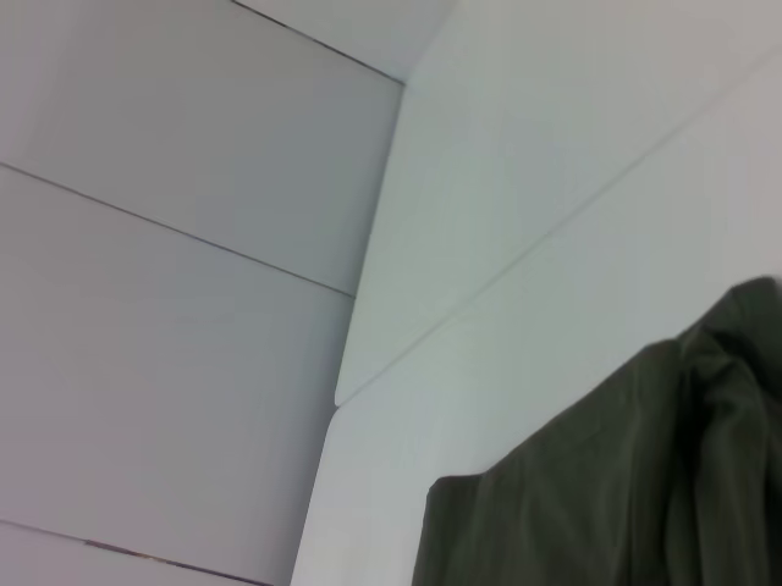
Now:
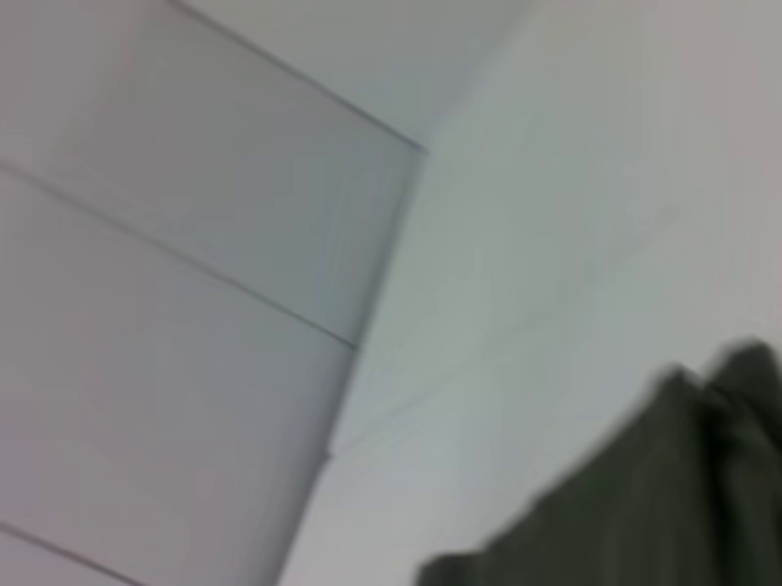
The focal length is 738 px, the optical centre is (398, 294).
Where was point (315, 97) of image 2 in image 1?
[276, 42]
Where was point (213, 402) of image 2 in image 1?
[217, 371]
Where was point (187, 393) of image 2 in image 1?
[190, 366]
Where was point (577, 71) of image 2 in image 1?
out of view
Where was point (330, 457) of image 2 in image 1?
[337, 407]
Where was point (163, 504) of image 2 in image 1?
[183, 477]
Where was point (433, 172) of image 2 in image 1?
[408, 106]
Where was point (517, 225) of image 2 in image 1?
[500, 158]
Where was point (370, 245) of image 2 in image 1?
[354, 191]
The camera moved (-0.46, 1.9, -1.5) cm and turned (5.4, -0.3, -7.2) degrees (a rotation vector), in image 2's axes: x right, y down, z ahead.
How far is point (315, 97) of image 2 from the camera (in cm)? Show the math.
Same point in image 1: (276, 42)
Lens distortion: small
Without the rotation = (276, 42) rotated by (-5.4, 0.3, 7.2) degrees = (311, 105)
Parallax in y = 105 - 97 = 8 px, too small to triangulate
Estimated depth ≈ 116.9 cm
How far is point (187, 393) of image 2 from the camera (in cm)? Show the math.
Same point in image 1: (190, 366)
Lens distortion: small
Without the rotation = (190, 366) rotated by (-5.4, 0.3, 7.2) degrees = (180, 410)
Parallax in y = 410 - 393 = 17 px
Pixels from centre = 410 - 294 = 116 px
Depth = (focal length * move down - pixels from centre * move ahead) / parallax = (738 * 1.9 - 116 * (-1.5)) / 17 = (1402.2 - (-174)) / 17 = 1576.2 / 17 = 92.7 cm
